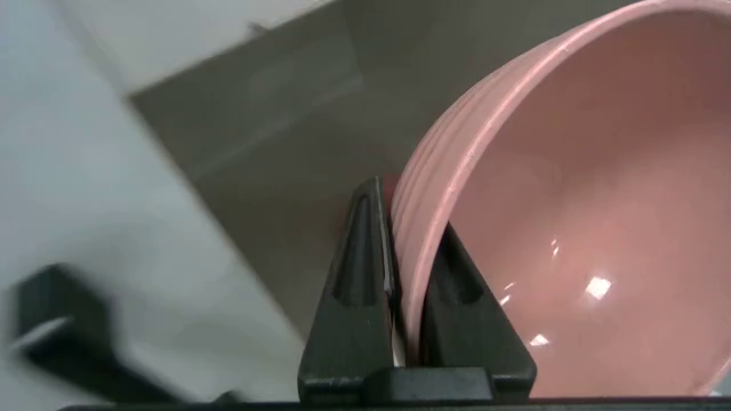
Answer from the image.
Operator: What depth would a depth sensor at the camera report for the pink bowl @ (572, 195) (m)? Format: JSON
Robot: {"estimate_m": 0.159}
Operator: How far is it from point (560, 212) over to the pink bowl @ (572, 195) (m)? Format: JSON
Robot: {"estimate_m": 0.009}
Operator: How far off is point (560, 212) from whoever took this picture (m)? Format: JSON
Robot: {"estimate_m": 0.162}
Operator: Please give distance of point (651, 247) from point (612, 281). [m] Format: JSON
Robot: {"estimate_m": 0.021}
